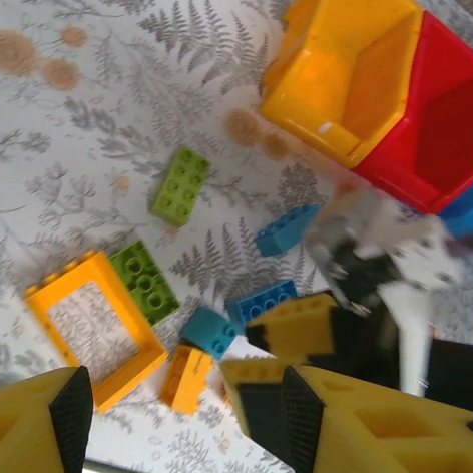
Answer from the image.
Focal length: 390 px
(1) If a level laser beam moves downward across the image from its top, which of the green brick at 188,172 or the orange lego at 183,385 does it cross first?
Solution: the green brick
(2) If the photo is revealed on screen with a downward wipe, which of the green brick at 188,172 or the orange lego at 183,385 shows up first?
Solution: the green brick
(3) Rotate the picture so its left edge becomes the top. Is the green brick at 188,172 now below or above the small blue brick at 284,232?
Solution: above
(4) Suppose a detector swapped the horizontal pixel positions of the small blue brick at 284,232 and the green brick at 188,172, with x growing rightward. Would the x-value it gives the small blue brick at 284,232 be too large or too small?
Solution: too small
